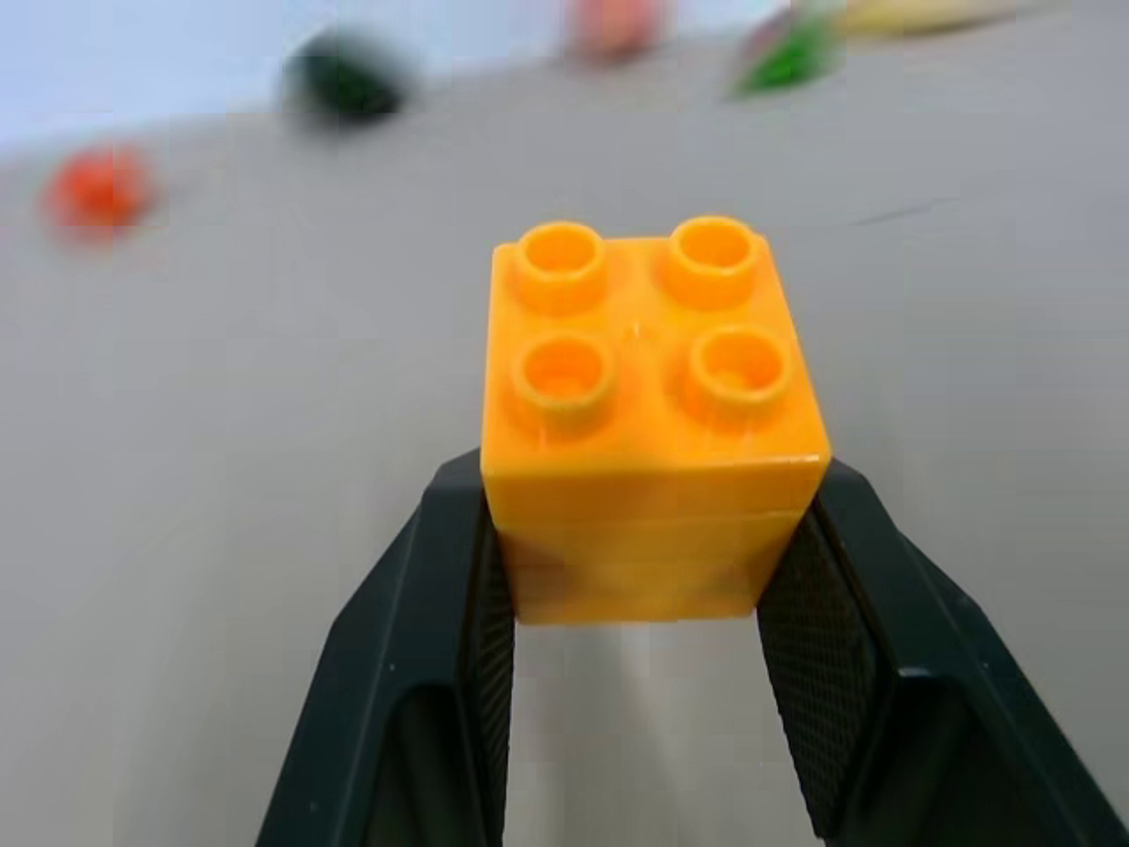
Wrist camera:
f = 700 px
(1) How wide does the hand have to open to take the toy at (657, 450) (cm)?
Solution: 3.3 cm
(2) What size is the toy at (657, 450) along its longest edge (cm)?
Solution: 4.6 cm
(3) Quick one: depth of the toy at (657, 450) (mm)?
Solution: 66 mm
